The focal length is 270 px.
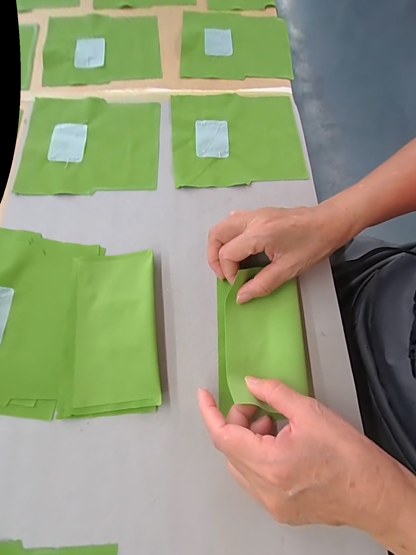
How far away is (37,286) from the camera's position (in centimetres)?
27.4

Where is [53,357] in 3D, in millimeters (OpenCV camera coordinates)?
(-147, 76, 255)

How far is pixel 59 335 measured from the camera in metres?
0.261

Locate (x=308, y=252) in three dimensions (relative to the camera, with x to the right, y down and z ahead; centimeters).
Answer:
(9.3, -2.4, 24.8)

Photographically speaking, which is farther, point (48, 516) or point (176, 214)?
point (176, 214)

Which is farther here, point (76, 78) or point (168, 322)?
point (76, 78)

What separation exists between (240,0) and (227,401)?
2.064 feet

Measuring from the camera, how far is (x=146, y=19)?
411 mm

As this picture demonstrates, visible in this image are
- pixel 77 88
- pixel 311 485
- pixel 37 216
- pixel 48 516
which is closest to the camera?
pixel 311 485

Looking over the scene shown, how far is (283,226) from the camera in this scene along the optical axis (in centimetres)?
23.9

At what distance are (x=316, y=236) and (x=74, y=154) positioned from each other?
0.985 feet

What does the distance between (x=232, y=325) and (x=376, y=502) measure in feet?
0.522

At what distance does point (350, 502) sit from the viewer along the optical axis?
16.9cm

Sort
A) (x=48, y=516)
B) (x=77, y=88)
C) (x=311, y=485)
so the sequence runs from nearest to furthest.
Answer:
(x=311, y=485) → (x=48, y=516) → (x=77, y=88)

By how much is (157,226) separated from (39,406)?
0.686 ft

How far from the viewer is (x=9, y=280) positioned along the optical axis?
0.272 meters

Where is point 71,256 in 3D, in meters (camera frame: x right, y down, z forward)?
(-0.147, -0.022, 0.287)

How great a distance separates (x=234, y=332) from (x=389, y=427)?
212 millimetres

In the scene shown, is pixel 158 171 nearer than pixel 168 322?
No

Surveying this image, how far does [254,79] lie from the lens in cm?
38.1

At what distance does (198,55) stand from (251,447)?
1.629 ft

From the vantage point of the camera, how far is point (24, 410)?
0.785 ft

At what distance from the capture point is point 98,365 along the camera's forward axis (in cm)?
25.2
